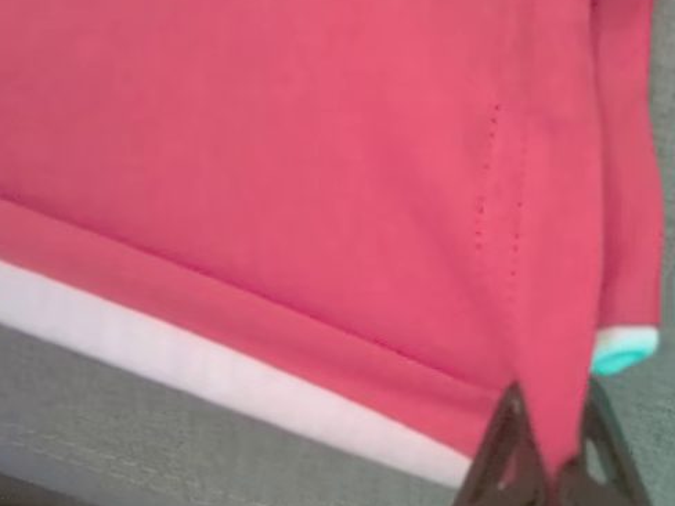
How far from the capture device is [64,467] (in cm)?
21.4

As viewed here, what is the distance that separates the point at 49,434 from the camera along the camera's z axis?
21.4 cm

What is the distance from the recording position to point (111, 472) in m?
0.207

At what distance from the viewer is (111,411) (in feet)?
0.676

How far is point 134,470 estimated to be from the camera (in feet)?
0.669
